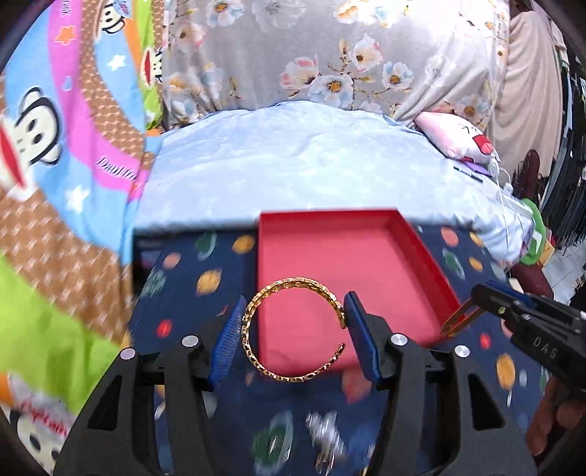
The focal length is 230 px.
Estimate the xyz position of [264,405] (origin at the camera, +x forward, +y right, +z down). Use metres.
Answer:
(0.182, -0.029, 0.170)

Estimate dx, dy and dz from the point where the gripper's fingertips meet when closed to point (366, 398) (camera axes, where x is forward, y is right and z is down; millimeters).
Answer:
(55, 77, 136)

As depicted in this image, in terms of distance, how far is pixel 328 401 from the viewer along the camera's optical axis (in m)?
0.18

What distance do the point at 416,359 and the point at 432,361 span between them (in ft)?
0.03

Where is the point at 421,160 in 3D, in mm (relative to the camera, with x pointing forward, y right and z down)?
(660, 447, -269)

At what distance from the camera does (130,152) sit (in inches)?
16.71

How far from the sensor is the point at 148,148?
524 mm

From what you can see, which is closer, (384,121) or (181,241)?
(181,241)

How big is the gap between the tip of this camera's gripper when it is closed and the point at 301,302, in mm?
158

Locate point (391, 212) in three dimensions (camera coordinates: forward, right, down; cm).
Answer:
(36.7, 17.1, -4.4)

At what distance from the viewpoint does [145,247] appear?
0.35 meters

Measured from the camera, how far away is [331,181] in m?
0.46

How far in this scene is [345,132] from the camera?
30.93 inches

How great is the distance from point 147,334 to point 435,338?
1.237 feet

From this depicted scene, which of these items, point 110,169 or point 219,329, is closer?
point 219,329

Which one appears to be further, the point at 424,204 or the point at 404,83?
the point at 404,83

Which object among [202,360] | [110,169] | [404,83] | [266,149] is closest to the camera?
[202,360]

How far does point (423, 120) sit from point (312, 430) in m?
1.22

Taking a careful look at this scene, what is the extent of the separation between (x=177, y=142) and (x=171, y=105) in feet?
1.25

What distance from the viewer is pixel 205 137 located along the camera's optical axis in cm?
68.8

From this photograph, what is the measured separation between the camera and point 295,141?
65.8 centimetres

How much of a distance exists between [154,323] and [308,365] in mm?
205

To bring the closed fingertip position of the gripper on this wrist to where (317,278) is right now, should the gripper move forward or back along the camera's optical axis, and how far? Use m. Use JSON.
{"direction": "forward", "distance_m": 0.181}

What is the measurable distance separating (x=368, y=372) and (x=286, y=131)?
2.644 feet

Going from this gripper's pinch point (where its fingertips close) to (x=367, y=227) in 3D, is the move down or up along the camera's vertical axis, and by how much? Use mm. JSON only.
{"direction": "up", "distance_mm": 52}

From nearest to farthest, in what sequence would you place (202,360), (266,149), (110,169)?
(202,360) → (110,169) → (266,149)

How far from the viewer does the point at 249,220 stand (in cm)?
36.4
